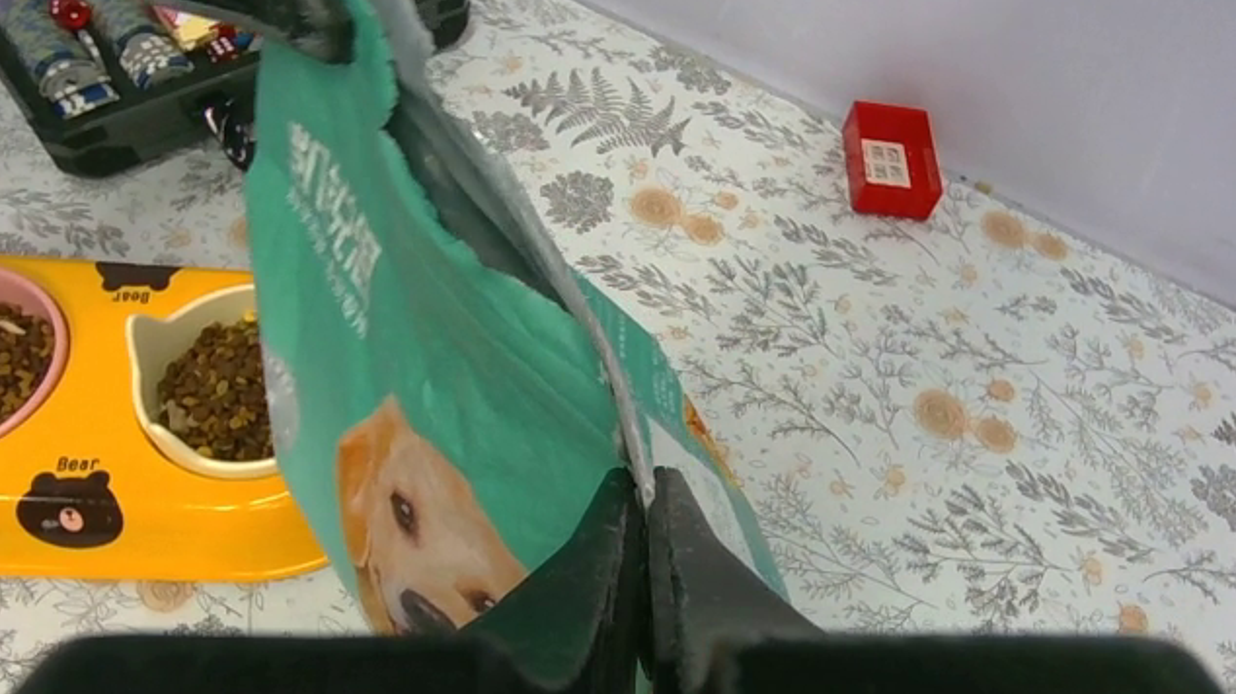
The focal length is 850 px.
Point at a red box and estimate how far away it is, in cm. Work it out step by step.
Position in the image: (893, 168)
Edge pixels: (847, 160), (936, 160)
Size in pixels = 936 - 847 = 89 px
True size ≈ 7.3 cm
Distance from the camera = focal length * true size / size in pixels = 850 * 7.3 / 89 = 69.7 cm
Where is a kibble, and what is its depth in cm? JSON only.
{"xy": [215, 412], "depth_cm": 47.0}
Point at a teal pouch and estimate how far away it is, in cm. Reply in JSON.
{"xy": [468, 383], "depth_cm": 17.8}
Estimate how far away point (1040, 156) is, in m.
0.696
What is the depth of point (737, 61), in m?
0.757
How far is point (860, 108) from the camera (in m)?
0.710
